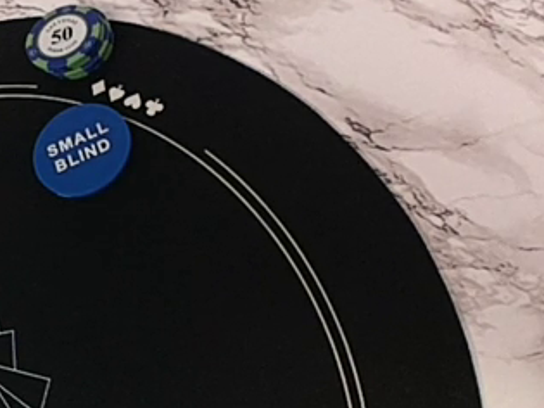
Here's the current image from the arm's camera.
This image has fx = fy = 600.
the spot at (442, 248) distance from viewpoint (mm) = 244
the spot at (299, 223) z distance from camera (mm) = 250
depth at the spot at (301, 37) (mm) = 288
